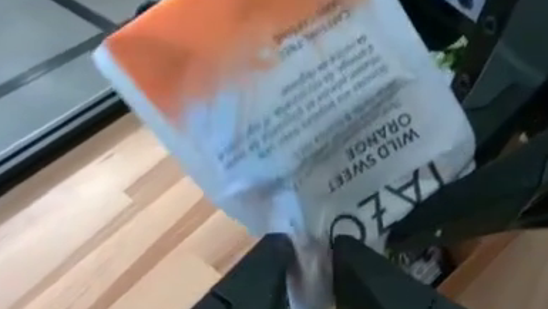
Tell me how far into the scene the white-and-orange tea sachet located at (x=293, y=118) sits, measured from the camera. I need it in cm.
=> Roughly 10.3 cm from the viewpoint.
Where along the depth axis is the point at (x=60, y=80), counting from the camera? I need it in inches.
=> Looks like 73.3 in.
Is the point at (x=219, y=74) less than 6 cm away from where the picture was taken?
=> No.
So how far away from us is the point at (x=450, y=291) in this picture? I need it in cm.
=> Its depth is about 28.7 cm.
